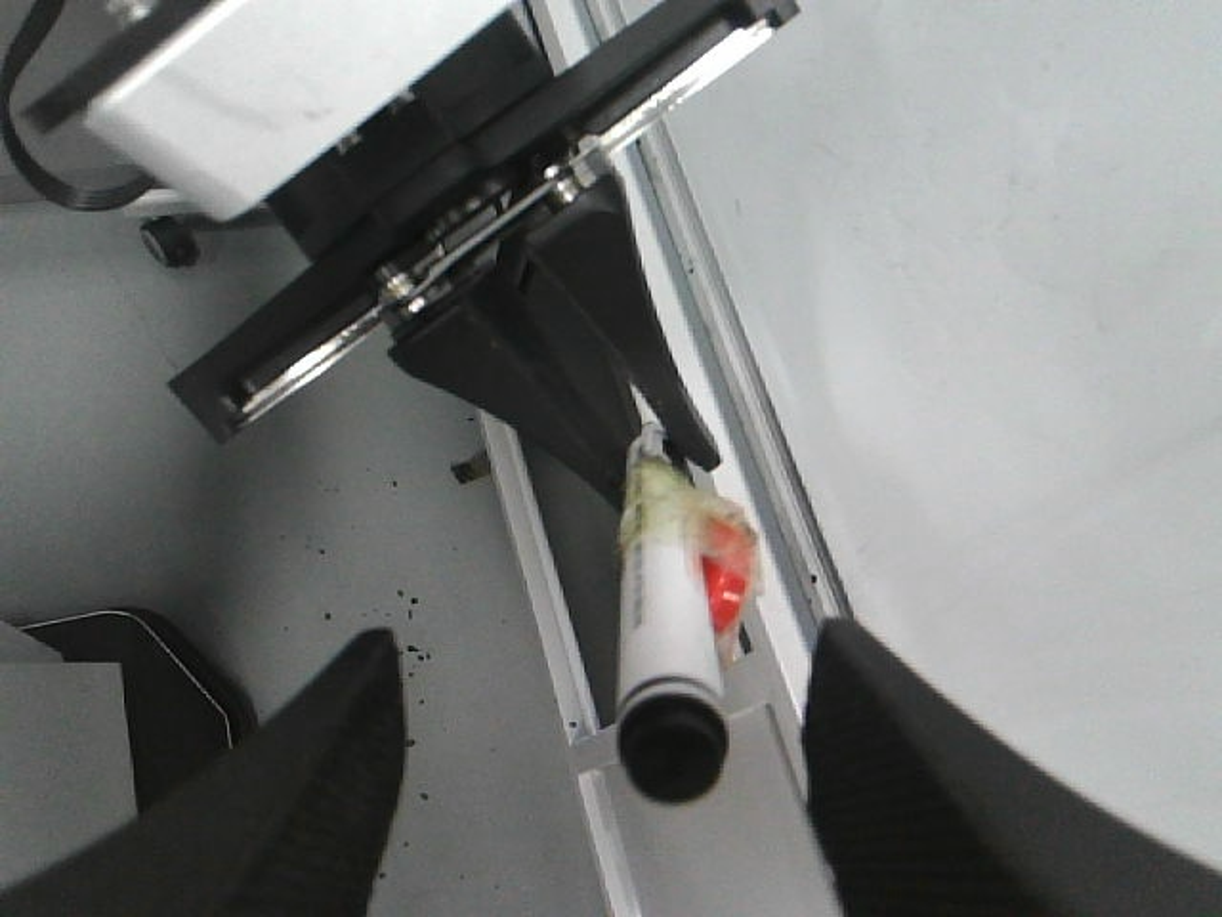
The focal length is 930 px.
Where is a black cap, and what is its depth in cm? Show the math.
Pixel: (673, 736)
Opposite edges: (619, 747), (726, 747)
Size in the image = 726 − 619 = 107 px
True size ≈ 1.4 cm
Distance = focal length × true size / size in the image = 930 × 1.4 / 107 = 12.2 cm
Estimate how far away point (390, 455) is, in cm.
117.7
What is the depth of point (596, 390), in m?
0.220
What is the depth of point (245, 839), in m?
0.070
